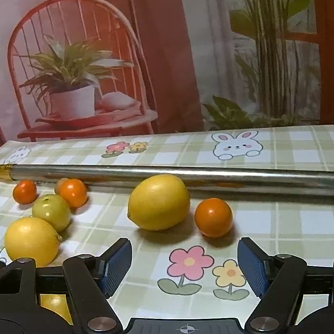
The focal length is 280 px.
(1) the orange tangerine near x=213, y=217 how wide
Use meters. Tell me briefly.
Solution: Side to side, the width of the orange tangerine near x=213, y=217 is about 0.036 m.
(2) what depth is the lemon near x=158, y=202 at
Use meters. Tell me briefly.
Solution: The distance from the camera to the lemon near x=158, y=202 is 0.259 m.
